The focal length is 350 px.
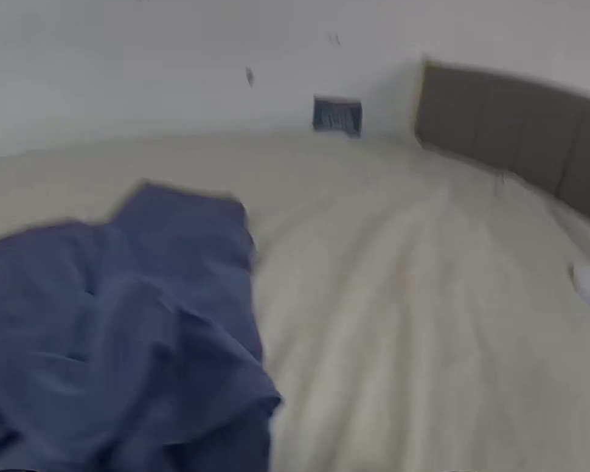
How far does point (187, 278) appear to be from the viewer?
0.969 feet

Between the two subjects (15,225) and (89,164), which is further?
(89,164)

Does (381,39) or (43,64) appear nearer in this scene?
(43,64)

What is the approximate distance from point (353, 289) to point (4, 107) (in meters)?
1.212

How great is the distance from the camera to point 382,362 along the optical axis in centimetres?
23.5

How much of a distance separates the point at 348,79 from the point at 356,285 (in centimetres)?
105.1

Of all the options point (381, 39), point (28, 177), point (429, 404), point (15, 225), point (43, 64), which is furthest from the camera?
point (381, 39)

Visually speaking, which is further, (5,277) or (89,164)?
(89,164)

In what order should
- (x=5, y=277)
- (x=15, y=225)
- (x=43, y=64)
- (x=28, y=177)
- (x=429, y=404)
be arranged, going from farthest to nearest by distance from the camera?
(x=43, y=64), (x=28, y=177), (x=15, y=225), (x=5, y=277), (x=429, y=404)

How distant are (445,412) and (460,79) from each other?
1049 mm

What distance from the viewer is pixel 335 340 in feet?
0.820

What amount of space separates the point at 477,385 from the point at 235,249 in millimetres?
232

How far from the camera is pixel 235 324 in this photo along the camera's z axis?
25.7 cm

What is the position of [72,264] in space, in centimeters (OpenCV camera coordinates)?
(-19.6, 1.8, 26.2)

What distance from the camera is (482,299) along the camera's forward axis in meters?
0.330

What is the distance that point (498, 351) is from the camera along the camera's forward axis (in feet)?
0.861

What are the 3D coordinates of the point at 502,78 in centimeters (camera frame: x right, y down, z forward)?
(56.8, -45.3, 79.6)

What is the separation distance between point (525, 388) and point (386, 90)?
1.198 meters

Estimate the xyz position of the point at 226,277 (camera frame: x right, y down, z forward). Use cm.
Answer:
(-5.8, 3.4, 28.8)

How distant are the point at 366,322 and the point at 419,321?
52 mm

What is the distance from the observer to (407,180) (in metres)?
0.645

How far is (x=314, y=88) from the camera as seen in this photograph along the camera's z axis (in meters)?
1.147

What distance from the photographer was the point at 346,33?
1091 millimetres
